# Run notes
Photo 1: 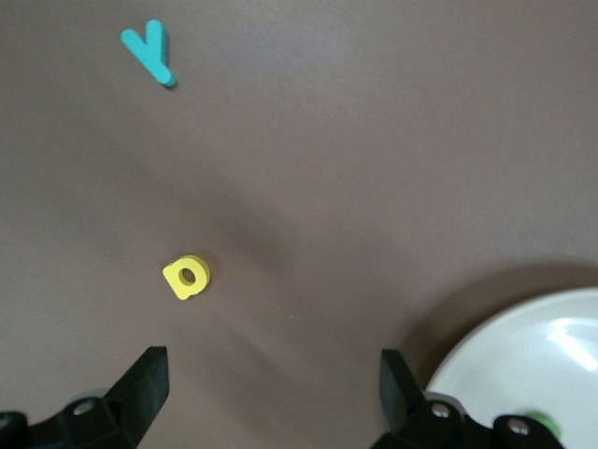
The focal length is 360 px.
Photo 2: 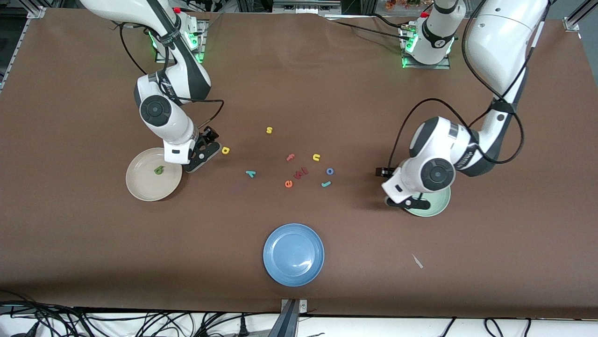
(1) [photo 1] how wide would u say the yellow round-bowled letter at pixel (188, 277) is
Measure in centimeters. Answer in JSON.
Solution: {"answer_cm": 3}
